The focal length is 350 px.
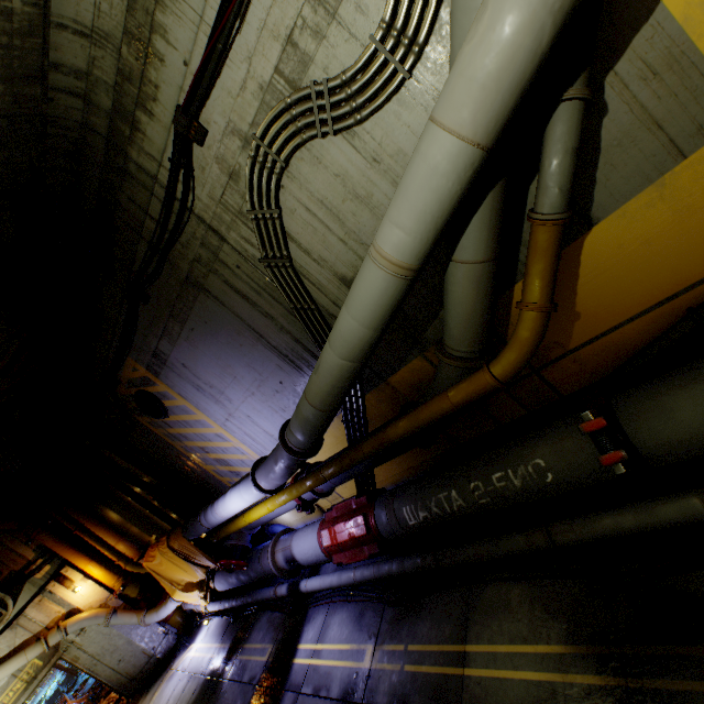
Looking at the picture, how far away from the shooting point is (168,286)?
5.57m

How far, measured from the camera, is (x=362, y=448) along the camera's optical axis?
14.9ft

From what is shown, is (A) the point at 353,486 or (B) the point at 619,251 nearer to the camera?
(B) the point at 619,251

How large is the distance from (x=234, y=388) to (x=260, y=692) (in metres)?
5.03

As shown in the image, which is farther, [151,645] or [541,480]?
[151,645]

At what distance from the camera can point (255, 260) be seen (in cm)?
473

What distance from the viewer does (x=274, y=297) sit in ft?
16.4

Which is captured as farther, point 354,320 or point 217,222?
point 217,222

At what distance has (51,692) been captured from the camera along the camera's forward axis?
22656mm

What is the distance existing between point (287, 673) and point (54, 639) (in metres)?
8.32

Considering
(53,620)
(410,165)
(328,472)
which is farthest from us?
(53,620)

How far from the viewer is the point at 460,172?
2.33 meters

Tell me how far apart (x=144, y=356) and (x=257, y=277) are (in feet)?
11.8

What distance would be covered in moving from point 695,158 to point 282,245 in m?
3.93

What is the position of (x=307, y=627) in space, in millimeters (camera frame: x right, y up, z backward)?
(-759, -4697, -6000)

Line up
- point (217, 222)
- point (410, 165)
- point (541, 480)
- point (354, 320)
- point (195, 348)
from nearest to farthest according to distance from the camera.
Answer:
point (410, 165), point (354, 320), point (541, 480), point (217, 222), point (195, 348)

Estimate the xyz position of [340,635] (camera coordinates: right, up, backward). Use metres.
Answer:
(-0.17, -4.20, -5.22)

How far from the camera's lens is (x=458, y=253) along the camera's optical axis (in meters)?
3.10

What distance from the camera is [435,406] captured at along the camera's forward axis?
373cm

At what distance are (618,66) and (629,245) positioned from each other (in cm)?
143

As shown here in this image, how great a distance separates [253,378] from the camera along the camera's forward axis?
20.2 ft

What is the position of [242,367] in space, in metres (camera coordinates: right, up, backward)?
(-1.89, -0.28, -6.09)

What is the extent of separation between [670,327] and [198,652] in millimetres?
11884
